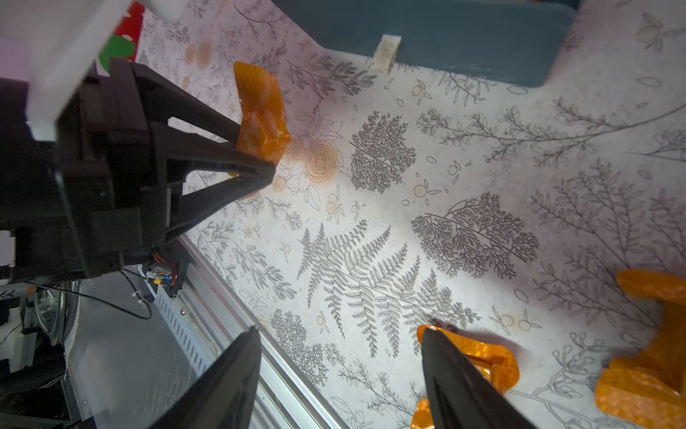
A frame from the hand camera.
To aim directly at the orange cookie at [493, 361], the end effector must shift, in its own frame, down.
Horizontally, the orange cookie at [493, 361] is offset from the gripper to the right.
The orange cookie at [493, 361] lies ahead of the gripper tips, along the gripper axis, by 33 millimetres.
